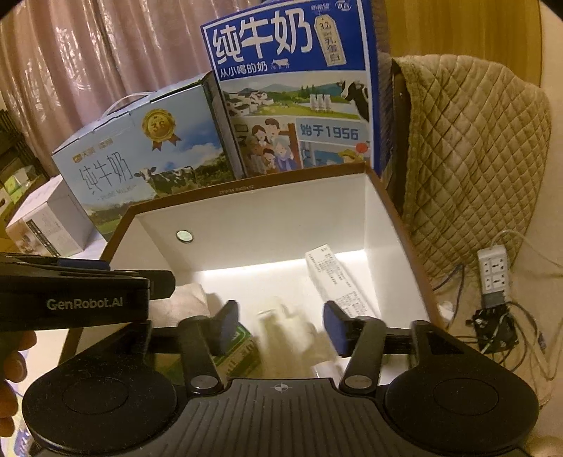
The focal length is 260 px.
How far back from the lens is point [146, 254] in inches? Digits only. 10.4
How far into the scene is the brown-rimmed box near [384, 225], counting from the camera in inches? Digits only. 7.6
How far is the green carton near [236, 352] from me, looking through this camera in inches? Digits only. 7.6
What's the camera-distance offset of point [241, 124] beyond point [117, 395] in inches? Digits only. 12.1
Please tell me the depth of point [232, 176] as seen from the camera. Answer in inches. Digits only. 14.3
